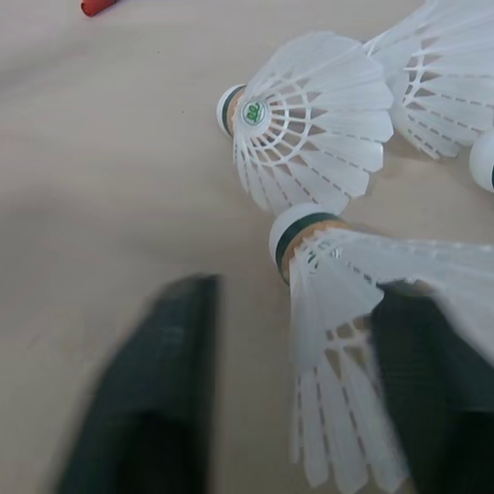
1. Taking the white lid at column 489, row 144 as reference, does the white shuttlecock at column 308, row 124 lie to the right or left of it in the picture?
Left.
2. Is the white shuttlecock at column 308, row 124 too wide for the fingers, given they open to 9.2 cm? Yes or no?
No.
